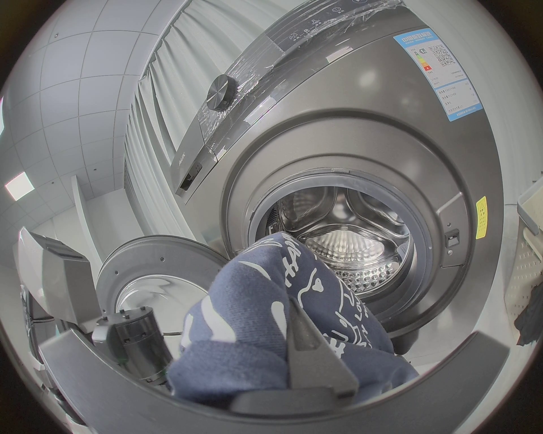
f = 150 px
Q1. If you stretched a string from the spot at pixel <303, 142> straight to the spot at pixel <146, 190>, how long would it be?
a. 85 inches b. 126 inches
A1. a

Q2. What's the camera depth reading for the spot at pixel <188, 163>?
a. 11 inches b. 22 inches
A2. a

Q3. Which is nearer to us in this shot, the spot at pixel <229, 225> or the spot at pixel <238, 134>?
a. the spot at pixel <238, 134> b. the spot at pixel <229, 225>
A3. a

